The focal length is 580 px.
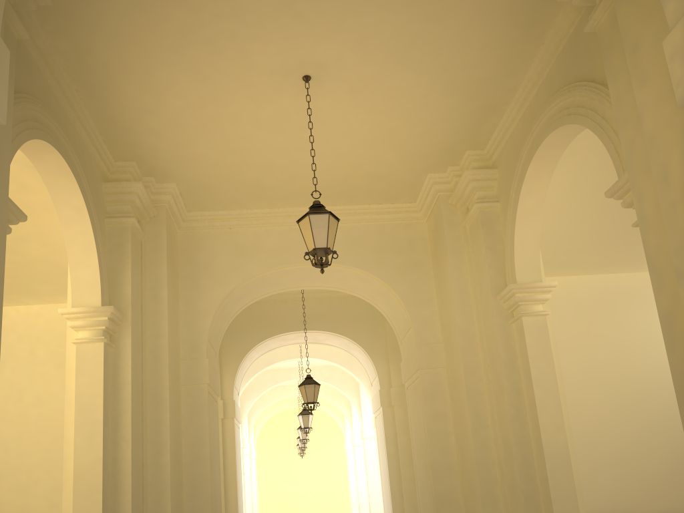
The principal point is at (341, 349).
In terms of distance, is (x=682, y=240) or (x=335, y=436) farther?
(x=335, y=436)

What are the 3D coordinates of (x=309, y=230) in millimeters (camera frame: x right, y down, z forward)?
(-362, -1330, 6536)

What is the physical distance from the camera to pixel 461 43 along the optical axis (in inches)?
267

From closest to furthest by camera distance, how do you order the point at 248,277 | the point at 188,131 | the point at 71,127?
the point at 71,127 → the point at 188,131 → the point at 248,277

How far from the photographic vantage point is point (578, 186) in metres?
10.7

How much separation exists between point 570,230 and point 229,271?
7.43m

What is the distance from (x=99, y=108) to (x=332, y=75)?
2.97 metres

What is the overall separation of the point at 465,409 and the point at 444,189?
3.66m

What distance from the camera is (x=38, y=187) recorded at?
9211 mm

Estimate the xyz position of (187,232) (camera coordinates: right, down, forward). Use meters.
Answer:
(-2.73, -2.08, 10.33)

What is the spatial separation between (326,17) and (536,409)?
5411mm

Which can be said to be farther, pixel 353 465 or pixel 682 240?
pixel 353 465

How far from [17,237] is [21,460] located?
552cm

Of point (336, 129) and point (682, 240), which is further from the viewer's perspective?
point (336, 129)

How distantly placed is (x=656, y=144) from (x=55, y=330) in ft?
44.9

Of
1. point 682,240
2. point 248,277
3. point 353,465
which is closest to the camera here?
point 682,240

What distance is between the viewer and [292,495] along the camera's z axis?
35201 mm

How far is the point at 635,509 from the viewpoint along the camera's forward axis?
564 inches

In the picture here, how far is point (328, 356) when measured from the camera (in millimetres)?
19993

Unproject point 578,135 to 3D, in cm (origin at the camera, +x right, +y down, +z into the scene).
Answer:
(368, -332, 909)

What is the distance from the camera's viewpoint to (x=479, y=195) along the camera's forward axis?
354 inches

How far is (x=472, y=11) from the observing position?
6.34m

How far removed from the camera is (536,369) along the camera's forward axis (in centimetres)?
800
